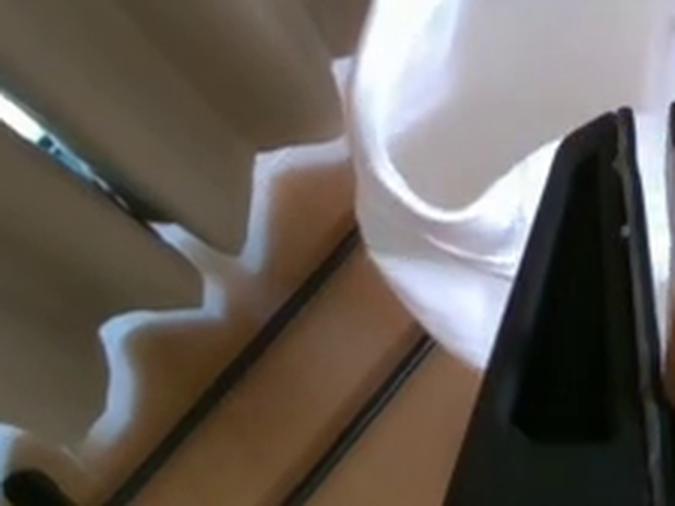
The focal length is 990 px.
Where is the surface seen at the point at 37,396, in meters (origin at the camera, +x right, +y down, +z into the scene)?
(-0.311, 0.152, 1.178)

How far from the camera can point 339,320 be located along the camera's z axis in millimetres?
1259

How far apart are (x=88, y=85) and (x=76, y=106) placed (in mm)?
22

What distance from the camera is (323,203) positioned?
1313 mm

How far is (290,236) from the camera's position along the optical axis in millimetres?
1311

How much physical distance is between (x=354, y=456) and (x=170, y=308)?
0.286 metres

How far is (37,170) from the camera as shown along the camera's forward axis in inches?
38.44

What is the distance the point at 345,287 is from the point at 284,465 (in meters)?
0.223

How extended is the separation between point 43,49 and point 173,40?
14.8 cm

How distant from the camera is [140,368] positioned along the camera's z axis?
1.307 m

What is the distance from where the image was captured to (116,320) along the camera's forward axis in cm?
133.5

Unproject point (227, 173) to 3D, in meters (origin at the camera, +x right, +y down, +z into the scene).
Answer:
(-0.122, -0.096, 1.218)

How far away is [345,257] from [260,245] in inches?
4.42

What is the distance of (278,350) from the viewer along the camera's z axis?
1268mm

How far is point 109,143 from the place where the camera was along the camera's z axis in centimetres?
100.9

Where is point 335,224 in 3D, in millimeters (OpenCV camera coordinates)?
(3, -38, 1296)

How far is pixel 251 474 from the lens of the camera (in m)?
1.226
